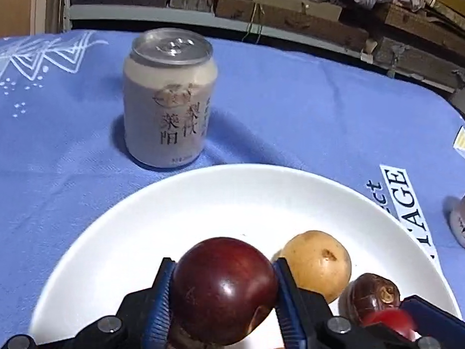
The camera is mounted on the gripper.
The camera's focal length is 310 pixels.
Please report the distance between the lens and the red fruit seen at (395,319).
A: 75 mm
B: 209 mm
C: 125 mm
C: 125 mm

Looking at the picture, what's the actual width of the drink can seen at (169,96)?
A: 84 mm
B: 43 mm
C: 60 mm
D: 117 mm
C: 60 mm

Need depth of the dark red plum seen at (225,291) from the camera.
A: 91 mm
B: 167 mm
A: 91 mm

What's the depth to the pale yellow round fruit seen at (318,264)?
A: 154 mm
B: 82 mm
A: 154 mm

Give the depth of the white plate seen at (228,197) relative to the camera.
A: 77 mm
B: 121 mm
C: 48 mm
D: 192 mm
D: 192 mm

